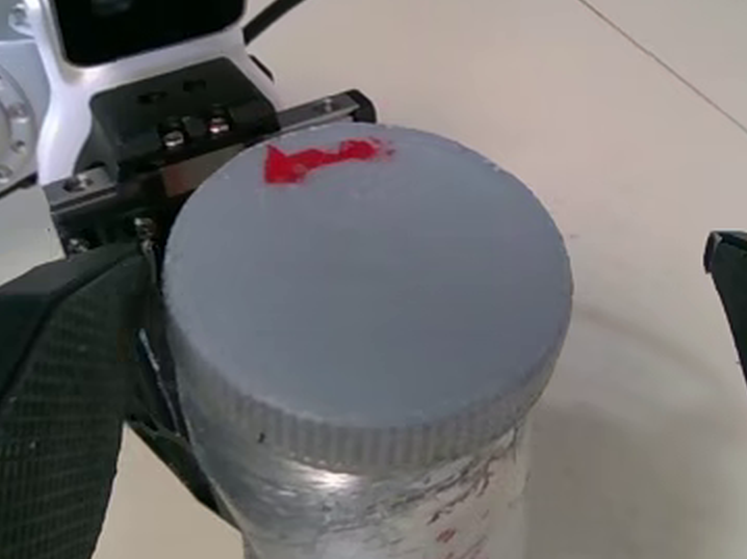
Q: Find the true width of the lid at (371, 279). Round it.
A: 0.05 m
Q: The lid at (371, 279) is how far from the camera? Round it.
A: 0.10 m
